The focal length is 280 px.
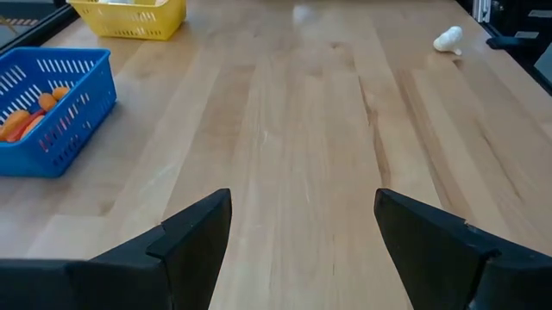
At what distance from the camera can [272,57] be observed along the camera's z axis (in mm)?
406

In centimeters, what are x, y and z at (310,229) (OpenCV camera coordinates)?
(2.6, 5.7, 22.2)

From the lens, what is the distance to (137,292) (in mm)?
49

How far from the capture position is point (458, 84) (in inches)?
14.11

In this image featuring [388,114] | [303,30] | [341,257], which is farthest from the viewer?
[303,30]

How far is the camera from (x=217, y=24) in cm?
48.3

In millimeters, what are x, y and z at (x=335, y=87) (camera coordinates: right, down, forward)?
(72, -90, 355)

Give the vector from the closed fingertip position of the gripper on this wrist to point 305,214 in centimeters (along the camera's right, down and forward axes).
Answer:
(1.3, 2.8, 12.2)

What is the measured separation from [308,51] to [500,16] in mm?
463

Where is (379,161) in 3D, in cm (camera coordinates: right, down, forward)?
(9.8, 0.3, 27.0)

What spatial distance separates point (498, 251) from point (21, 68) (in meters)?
0.438

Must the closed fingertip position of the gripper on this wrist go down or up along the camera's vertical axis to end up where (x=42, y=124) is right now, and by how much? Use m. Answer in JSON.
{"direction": "up", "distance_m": 0.046}

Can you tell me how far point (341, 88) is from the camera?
0.353 metres

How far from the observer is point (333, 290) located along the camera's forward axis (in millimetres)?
191

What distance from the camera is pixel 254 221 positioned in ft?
0.745

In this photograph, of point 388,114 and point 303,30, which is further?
point 303,30

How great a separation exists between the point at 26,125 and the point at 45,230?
13.6 cm

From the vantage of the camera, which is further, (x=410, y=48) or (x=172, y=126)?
(x=410, y=48)

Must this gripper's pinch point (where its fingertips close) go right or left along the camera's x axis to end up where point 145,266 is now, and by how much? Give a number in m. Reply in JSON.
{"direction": "left", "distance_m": 0.035}

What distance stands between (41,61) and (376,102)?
39.0 centimetres

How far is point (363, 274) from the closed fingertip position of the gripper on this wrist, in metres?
0.121

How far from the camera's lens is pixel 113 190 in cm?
24.8

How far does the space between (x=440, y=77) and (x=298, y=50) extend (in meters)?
0.200

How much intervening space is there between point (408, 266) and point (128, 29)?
50.2cm

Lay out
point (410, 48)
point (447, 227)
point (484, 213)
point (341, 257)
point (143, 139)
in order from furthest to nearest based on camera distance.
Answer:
point (410, 48) > point (143, 139) > point (484, 213) > point (341, 257) > point (447, 227)

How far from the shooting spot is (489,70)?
0.383 m

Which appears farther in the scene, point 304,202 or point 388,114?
point 388,114
